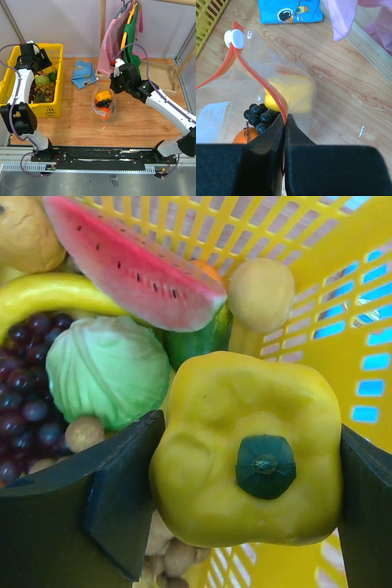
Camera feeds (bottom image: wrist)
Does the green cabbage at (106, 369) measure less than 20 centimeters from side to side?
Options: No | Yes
Yes
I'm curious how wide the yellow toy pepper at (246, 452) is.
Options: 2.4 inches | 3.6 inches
2.4 inches
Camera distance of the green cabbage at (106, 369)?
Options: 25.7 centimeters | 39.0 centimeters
25.7 centimeters
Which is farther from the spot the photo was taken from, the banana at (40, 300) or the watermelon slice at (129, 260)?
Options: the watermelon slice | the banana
the banana
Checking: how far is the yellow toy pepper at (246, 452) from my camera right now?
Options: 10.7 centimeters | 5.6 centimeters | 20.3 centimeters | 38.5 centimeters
10.7 centimeters
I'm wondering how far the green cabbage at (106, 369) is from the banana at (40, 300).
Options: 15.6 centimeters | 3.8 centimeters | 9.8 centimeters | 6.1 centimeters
9.8 centimeters
